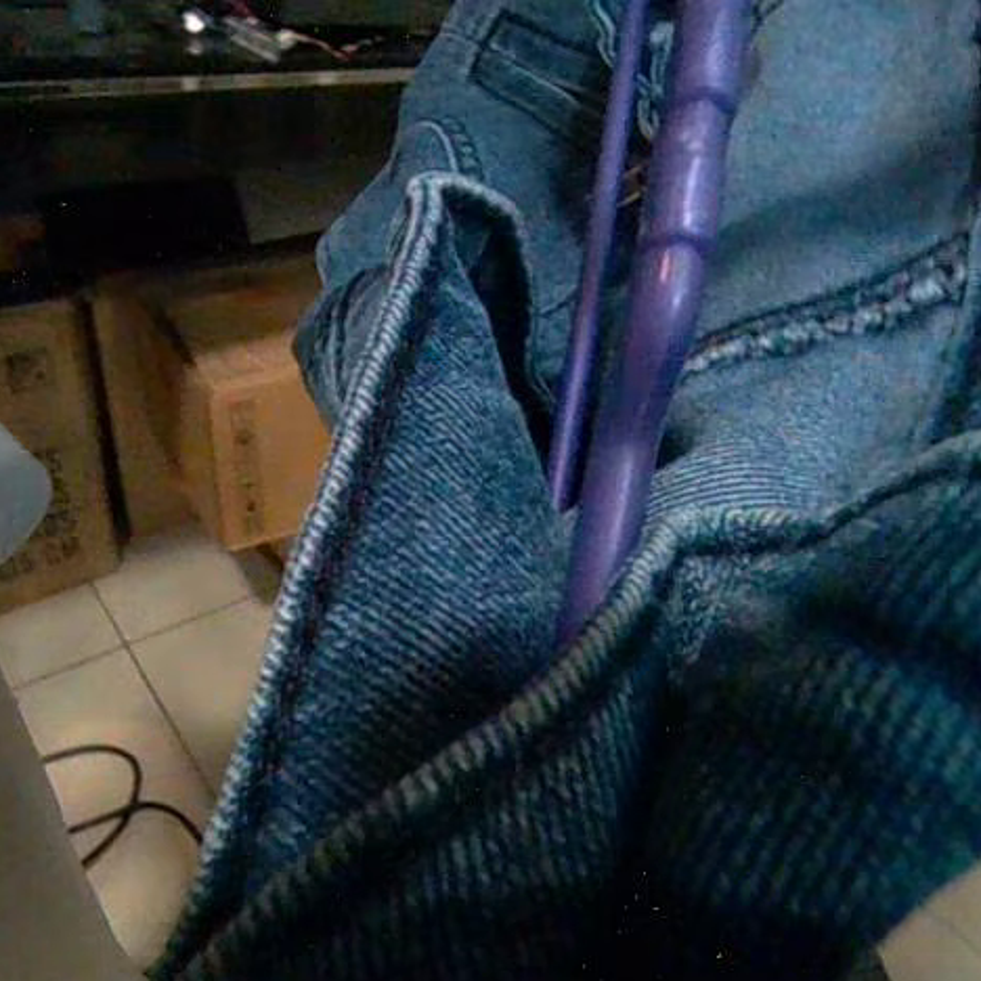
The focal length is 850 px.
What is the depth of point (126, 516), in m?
1.042
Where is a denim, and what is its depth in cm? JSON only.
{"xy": [841, 676], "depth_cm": 6.4}
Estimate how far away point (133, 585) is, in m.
1.037
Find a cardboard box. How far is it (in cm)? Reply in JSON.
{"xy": [235, 420], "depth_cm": 76.5}
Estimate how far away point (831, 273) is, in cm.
11.1
